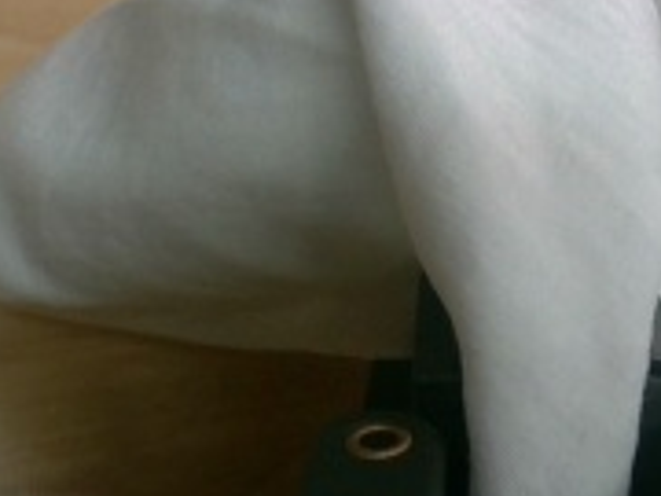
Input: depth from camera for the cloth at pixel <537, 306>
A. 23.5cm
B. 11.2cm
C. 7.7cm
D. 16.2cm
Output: C. 7.7cm
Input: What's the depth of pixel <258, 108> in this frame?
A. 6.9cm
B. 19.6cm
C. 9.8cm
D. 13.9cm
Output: C. 9.8cm
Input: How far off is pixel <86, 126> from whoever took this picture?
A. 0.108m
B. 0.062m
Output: A. 0.108m
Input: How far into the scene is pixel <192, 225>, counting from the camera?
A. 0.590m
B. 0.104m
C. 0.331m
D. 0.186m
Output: B. 0.104m
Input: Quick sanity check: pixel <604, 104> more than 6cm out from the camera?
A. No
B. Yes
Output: B. Yes
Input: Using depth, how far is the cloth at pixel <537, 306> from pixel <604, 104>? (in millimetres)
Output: 23mm
